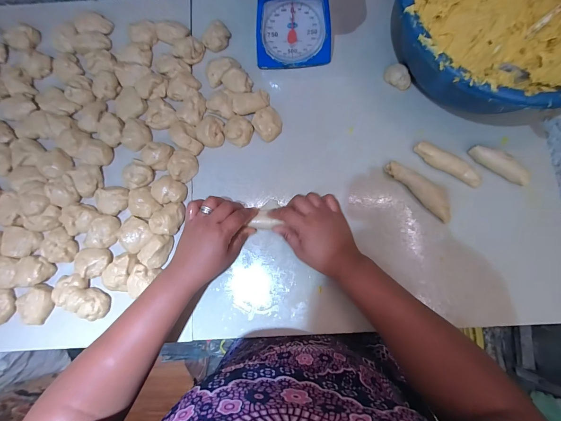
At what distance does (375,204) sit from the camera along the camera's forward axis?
419 millimetres

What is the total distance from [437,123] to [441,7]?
0.564ft

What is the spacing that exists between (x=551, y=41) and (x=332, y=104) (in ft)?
1.076

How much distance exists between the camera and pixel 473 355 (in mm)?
286

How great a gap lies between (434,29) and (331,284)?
0.434 metres

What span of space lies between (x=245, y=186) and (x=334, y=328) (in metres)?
0.255

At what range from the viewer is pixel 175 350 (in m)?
1.305

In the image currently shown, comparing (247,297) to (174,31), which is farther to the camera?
(174,31)

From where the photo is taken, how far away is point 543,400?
38.29 inches

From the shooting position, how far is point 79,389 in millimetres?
291

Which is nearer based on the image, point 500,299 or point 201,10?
point 500,299

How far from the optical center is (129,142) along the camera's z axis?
0.428m

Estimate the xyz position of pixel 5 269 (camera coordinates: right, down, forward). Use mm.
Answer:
(-414, 89, 403)

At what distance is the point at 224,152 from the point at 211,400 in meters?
0.335

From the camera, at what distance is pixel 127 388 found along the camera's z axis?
30.8 cm

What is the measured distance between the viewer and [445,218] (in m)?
0.400

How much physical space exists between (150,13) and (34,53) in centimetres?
20.3

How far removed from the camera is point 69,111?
44.2 cm

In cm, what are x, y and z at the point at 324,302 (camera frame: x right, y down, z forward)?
(6.5, 13.7, 39.8)

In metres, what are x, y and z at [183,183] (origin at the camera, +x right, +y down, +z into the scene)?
(-0.155, -0.044, 0.428)
